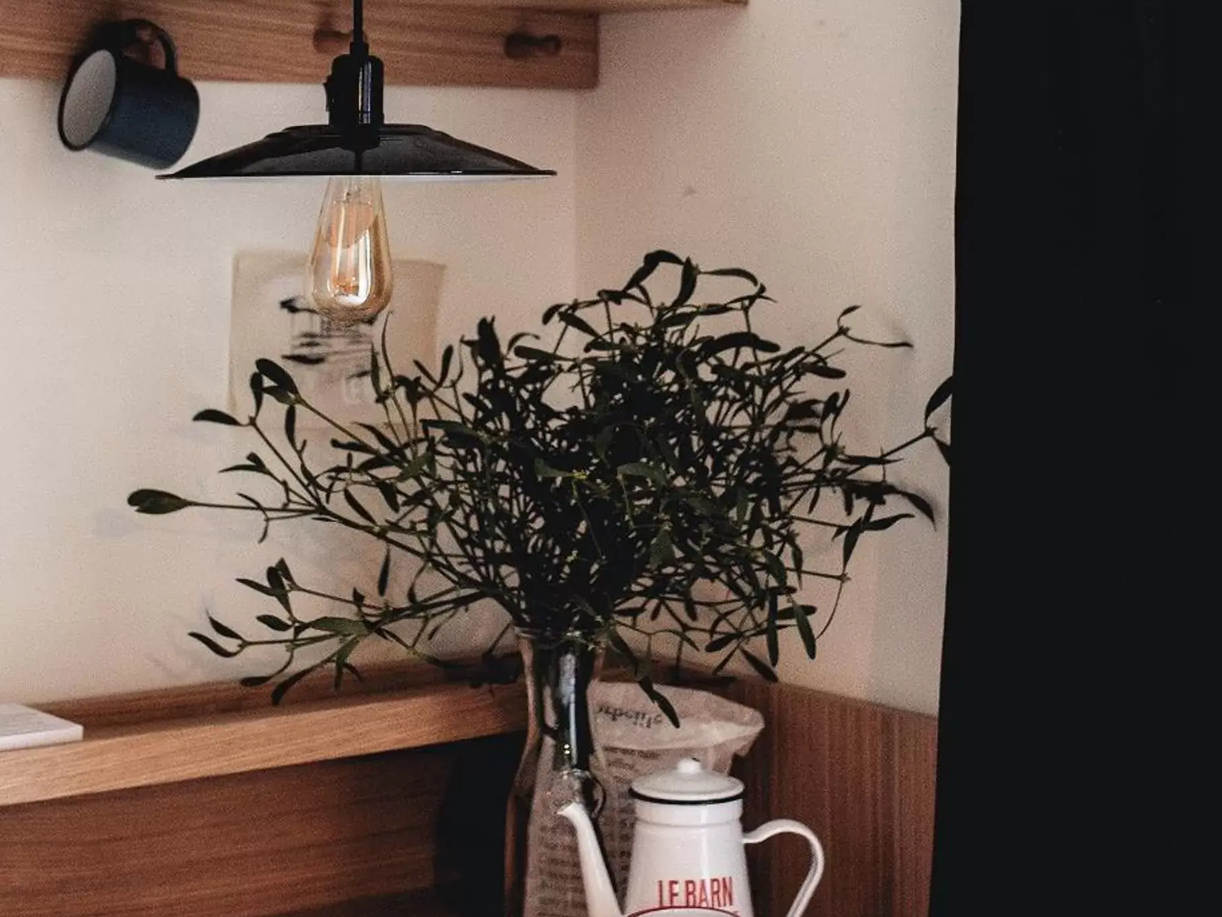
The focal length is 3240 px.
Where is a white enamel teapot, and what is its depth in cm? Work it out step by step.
Pixel: (688, 860)
Edges: (560, 814), (816, 890)
Size in the image = √((816 − 560)² + (890 − 814)²) = 267 px
Real size ≈ 18.2 cm
Depth = focal length × real size ÷ size in the image = 3240 × 18.2 ÷ 267 = 220.9 cm
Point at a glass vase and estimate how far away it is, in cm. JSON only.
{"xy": [538, 816], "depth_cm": 228.6}
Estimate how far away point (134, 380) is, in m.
2.418
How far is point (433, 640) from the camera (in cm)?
254.8
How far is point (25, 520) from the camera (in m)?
2.376
